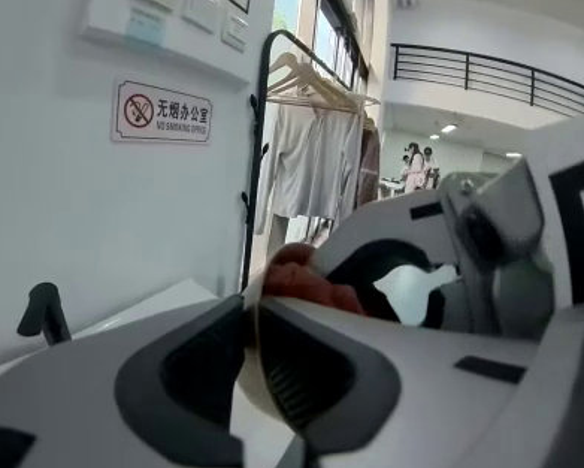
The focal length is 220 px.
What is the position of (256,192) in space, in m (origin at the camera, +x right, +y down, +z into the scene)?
(-0.109, -0.129, 0.686)

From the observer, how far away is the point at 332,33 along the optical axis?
1.68 metres

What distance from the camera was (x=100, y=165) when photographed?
0.29 m

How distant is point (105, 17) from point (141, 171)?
0.938 feet

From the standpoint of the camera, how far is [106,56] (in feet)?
0.70

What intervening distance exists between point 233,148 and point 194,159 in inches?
5.42

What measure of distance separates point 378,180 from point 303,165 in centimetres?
62.9

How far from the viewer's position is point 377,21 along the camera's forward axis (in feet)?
9.26

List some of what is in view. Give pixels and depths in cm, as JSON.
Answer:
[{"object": "cloth", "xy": [299, 280], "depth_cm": 11.8}]

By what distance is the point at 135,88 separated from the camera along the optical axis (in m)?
0.29

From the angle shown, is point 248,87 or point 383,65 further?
point 383,65

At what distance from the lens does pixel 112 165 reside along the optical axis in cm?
31.0

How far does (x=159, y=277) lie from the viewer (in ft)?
1.63

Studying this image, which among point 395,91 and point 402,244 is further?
point 395,91

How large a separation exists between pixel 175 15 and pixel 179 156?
29.4 centimetres

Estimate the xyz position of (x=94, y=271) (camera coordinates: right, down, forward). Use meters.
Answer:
(-0.377, 0.092, 0.342)

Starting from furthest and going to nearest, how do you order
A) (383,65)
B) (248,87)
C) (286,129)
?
1. (383,65)
2. (286,129)
3. (248,87)

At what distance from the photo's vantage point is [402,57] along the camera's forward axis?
362.9 centimetres
